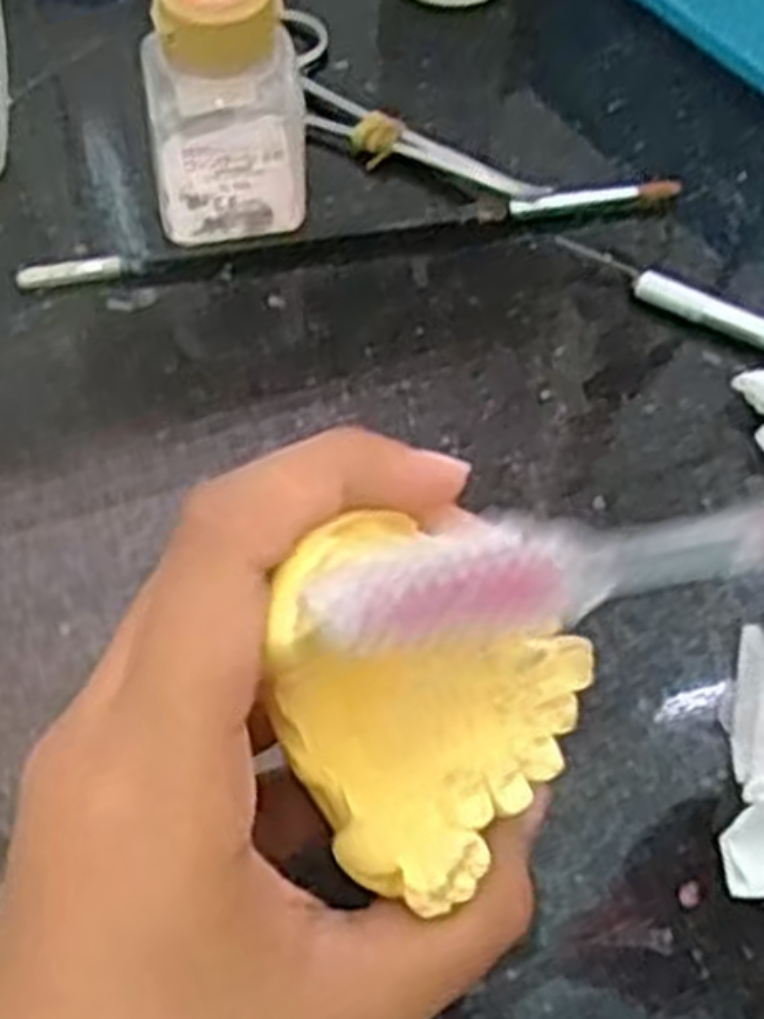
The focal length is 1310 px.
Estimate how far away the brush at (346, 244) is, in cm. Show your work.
Edge pixels: (14, 286), (678, 194)
Physical size parallel to the image plane ~ 19.2 cm
Apparent size = sqrt((678 - 14)**2 + (286 - 194)**2) = 670 px
Distance from the camera = focal length * physical size / apparent size = 1310 * 19.2 / 670 = 37.5 cm
